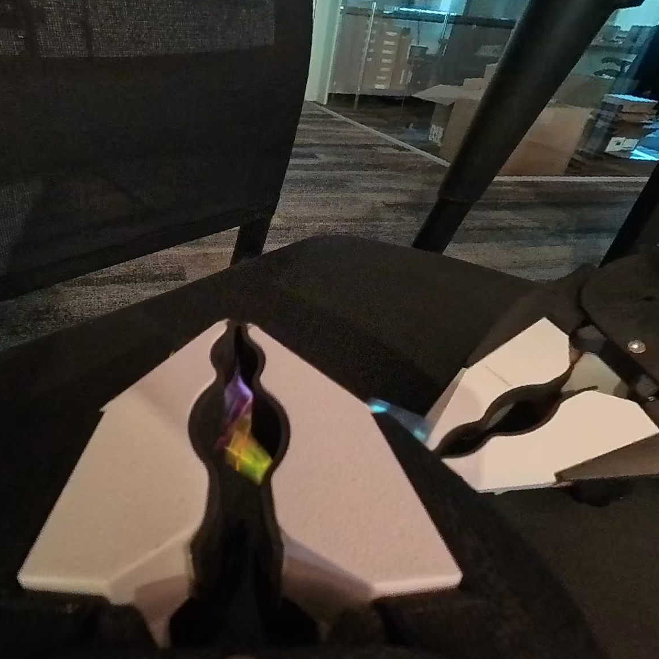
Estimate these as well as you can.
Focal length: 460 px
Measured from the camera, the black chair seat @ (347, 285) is 42.5 cm away.
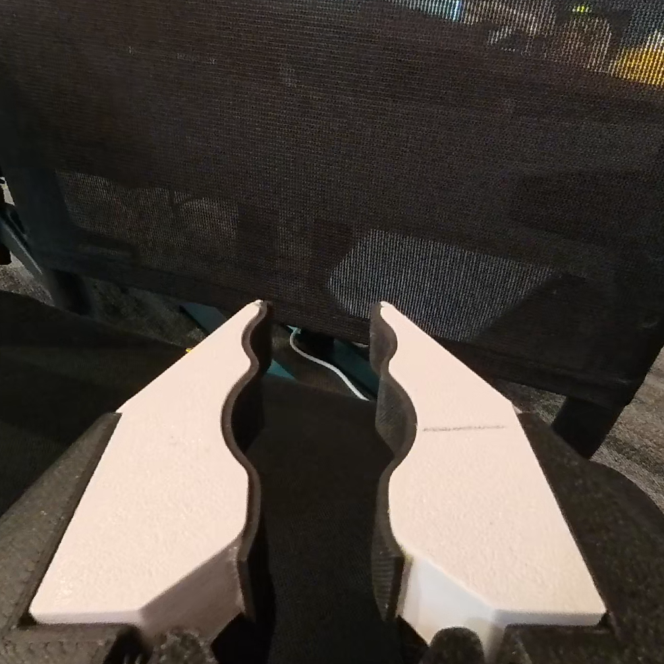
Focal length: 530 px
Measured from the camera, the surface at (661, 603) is 6.3 cm away.
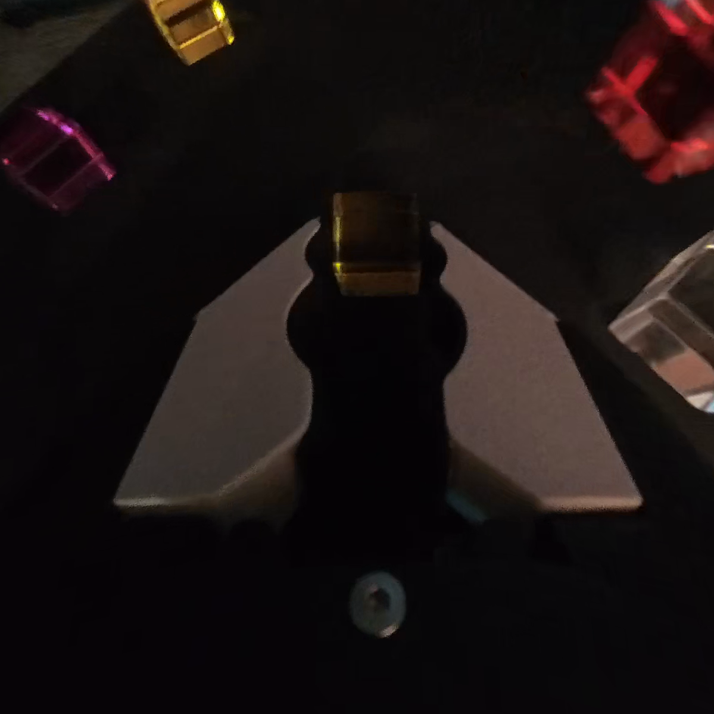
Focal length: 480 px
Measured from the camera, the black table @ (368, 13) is 18.6 cm away.
